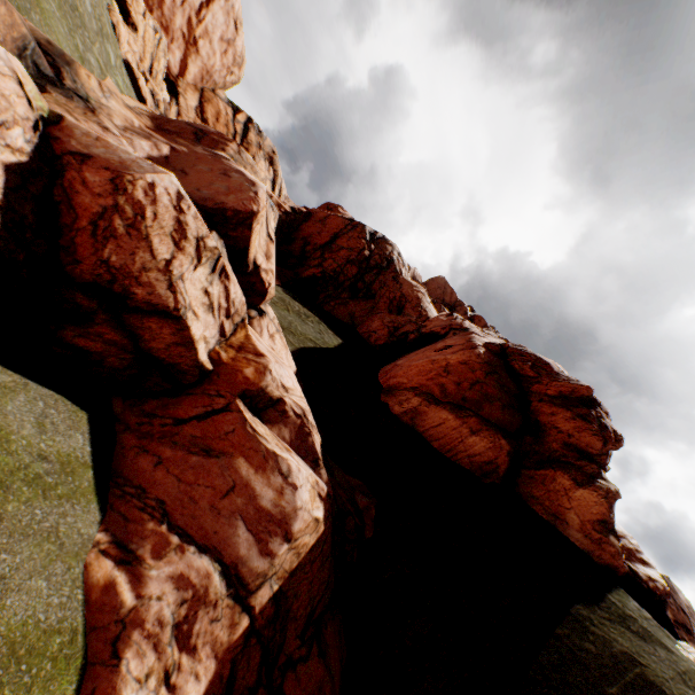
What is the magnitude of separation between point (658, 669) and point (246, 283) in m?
18.7

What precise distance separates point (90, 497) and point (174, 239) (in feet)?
20.6

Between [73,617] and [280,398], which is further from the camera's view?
[280,398]

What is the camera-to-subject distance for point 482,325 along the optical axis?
69523 mm

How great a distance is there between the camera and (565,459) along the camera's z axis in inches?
725

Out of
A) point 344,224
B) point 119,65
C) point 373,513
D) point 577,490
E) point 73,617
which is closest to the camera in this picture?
point 73,617

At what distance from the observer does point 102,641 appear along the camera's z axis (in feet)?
20.2

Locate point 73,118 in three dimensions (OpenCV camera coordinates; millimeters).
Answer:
(-7470, -6275, 10104)

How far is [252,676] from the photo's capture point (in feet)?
25.3

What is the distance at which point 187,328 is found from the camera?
9864mm

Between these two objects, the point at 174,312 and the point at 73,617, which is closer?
the point at 73,617

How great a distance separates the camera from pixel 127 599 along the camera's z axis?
6.61 meters

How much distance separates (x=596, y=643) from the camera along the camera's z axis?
11.7 m

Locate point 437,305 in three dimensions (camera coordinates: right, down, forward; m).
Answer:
(16.09, -7.45, 64.70)

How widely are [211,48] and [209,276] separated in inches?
2082

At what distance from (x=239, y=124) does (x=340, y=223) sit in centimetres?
2983

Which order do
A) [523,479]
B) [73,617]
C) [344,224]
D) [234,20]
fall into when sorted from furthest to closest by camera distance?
[234,20], [344,224], [523,479], [73,617]

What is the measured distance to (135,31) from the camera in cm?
3081

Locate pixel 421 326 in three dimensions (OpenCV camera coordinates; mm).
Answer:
(6125, -1756, 29943)

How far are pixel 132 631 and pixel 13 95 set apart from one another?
419 inches

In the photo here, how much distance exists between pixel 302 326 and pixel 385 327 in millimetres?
9977

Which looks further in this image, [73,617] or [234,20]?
[234,20]

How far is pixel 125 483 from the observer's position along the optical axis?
8.24 metres
